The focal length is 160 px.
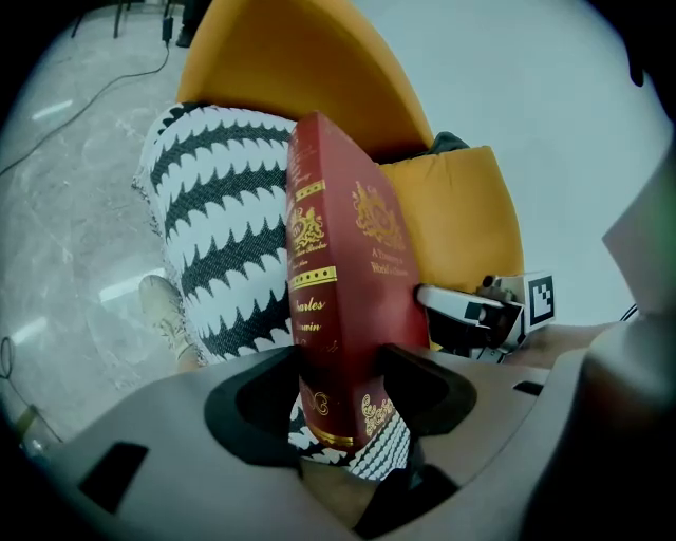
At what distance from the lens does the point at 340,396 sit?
0.09m

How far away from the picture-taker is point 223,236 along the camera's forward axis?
12.1cm

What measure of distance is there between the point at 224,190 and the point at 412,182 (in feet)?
1.13

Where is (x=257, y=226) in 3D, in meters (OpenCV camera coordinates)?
(-0.078, -0.041, 0.140)

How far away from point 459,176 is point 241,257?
1.457 feet

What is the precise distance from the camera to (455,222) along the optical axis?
0.28m

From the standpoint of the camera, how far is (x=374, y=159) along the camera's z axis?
1.230ft

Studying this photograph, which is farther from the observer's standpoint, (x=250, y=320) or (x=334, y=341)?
(x=250, y=320)

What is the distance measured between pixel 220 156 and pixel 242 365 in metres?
0.18

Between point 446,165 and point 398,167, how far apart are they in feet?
0.38

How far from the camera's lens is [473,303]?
14.0 centimetres

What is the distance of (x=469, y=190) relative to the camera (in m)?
0.28

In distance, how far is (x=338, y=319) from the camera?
0.10 metres

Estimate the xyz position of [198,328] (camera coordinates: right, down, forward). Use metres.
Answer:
(-0.142, 0.059, 0.124)

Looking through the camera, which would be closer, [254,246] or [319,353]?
[319,353]

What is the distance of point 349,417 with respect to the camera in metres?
0.09

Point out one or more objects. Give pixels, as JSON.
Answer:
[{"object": "grey floor", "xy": [74, 212]}]

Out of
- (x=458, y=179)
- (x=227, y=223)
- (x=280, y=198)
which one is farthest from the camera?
(x=458, y=179)
